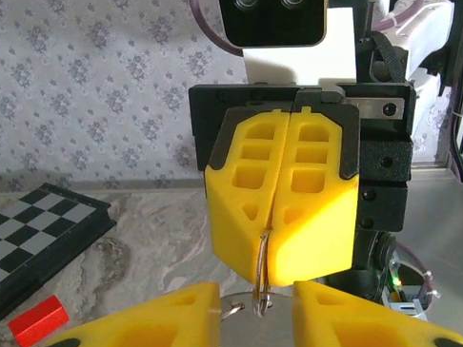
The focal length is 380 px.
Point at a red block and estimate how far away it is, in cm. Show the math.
Position in the image: (47, 317)
Edge pixels: (31, 309), (47, 335)
Apparent size = √((47 − 31)² + (335 − 309)²) = 31 px
Actual size ≈ 3.9 cm
Distance = focal length × actual size ÷ apparent size = 380 × 3.9 ÷ 31 = 47.8 cm
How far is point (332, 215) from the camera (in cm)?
11.1
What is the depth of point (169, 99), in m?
0.729
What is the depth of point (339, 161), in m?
0.122
